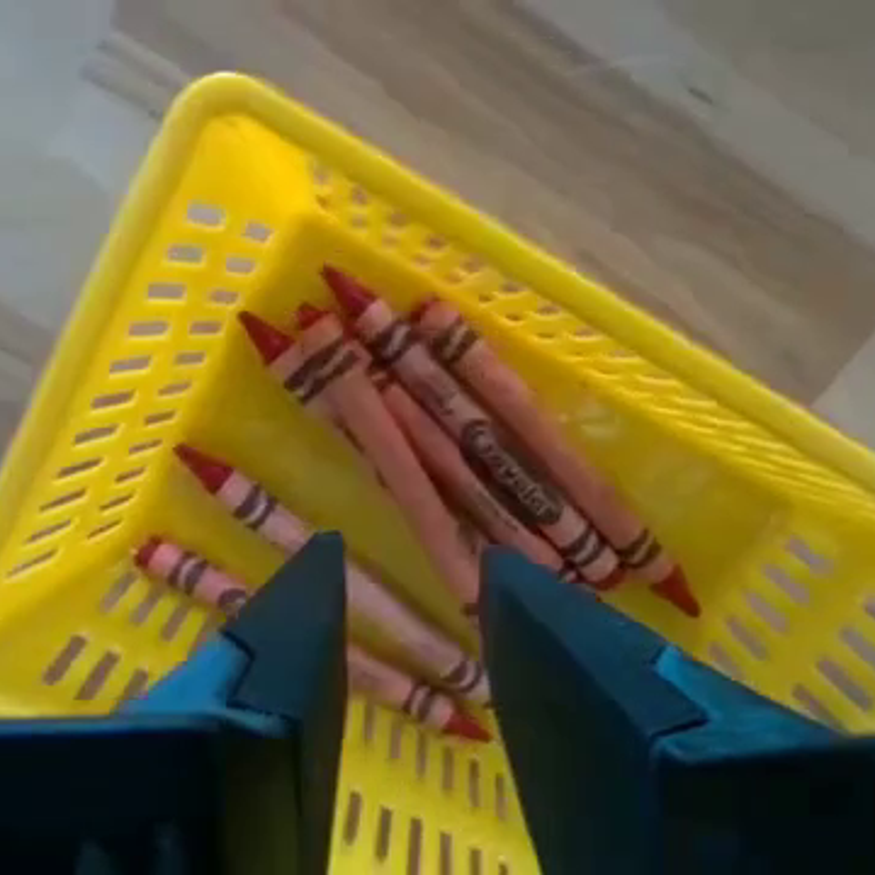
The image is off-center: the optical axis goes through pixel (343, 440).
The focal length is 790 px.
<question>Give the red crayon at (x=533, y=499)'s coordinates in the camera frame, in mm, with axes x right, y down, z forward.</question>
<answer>(37, 13, 165)</answer>
